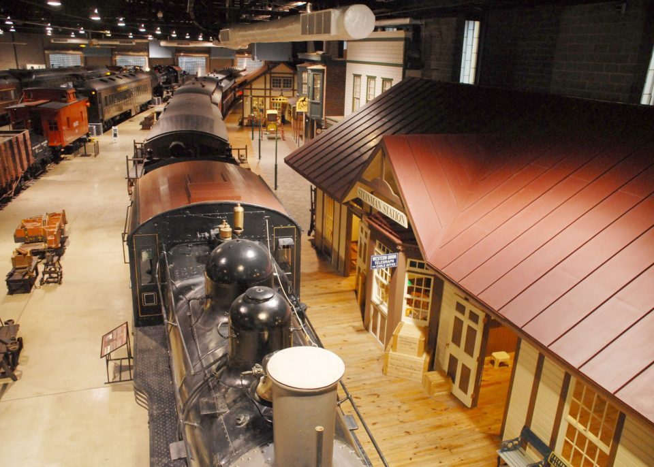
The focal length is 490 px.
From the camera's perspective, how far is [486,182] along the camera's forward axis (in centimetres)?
873

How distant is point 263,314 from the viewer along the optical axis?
5.64m

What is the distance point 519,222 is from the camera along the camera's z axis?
7.47 metres

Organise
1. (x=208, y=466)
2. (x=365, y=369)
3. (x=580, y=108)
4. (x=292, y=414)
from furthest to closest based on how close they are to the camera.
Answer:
(x=365, y=369) > (x=580, y=108) > (x=208, y=466) > (x=292, y=414)

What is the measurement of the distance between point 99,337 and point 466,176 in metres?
9.13

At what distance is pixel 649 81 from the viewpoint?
8.22 metres

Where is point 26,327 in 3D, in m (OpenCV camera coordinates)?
(-7.39, 2.30, 11.91)

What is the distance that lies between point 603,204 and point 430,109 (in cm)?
621

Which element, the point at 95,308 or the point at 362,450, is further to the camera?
the point at 95,308

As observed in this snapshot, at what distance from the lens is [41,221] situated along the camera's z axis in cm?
1700

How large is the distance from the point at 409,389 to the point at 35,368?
792 centimetres

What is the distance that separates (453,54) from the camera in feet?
44.1

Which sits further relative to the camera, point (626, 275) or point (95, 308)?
point (95, 308)

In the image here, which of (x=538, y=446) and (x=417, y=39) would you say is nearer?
(x=538, y=446)

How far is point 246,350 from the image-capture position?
5730 millimetres

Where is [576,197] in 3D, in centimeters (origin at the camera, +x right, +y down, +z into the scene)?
(369, -53, 717)

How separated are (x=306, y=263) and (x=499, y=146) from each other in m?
8.25

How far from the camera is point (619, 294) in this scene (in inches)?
222

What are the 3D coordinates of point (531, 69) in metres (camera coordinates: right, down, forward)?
(4.67, -3.76, 11.08)

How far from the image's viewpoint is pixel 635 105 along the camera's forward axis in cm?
812

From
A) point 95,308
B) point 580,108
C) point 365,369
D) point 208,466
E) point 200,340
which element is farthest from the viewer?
point 95,308

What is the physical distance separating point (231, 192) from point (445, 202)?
419 cm

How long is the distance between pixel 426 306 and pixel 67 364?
786 cm
